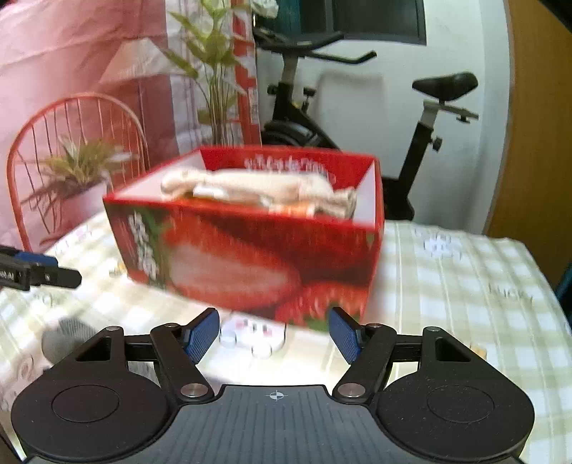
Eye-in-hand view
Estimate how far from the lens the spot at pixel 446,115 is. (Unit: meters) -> 0.872
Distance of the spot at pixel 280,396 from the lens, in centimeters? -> 5.5
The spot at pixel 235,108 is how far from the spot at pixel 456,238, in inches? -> 32.9
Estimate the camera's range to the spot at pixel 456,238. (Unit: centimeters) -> 40.5
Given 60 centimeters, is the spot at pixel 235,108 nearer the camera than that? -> no
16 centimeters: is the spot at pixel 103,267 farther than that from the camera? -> yes
